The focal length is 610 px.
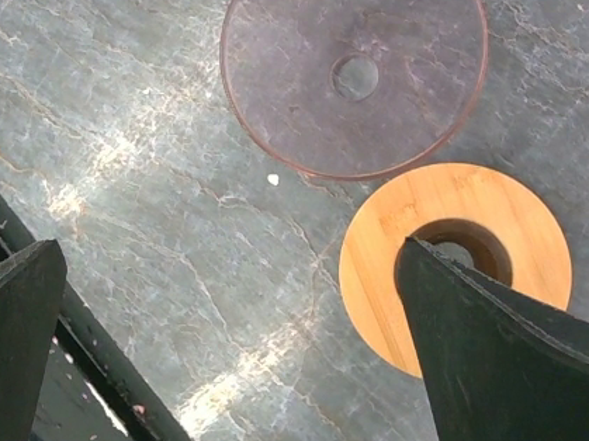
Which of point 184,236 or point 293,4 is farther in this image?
point 184,236

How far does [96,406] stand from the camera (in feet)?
1.31

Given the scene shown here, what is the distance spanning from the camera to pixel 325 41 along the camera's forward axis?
0.36 meters

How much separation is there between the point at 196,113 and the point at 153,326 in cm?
14.0

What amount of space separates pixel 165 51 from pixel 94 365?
213 millimetres

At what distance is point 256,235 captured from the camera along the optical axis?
0.38m

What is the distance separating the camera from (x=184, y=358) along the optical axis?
0.39m

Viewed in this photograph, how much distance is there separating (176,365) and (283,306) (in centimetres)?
8.1

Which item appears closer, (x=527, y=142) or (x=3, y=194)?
(x=527, y=142)

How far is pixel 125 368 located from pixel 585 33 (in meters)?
0.34

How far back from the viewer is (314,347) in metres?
0.38

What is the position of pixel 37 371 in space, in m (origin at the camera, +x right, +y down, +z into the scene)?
(-0.056, 0.033, 0.128)

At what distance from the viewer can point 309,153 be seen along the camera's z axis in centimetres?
36.4

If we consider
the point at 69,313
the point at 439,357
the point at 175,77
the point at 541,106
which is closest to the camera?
the point at 439,357

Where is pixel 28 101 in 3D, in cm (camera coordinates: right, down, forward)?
(-17.8, -7.9, 38.5)

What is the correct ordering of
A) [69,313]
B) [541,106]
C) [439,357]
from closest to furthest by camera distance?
[439,357]
[541,106]
[69,313]

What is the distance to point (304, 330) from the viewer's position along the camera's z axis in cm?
37.8

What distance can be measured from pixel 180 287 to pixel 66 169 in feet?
0.36

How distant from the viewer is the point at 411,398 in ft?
1.23

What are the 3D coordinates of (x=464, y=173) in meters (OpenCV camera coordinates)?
(0.090, -0.026, 0.332)

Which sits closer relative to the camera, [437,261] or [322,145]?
[437,261]

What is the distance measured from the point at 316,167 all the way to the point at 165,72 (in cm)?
11.3

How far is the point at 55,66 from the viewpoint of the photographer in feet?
1.25
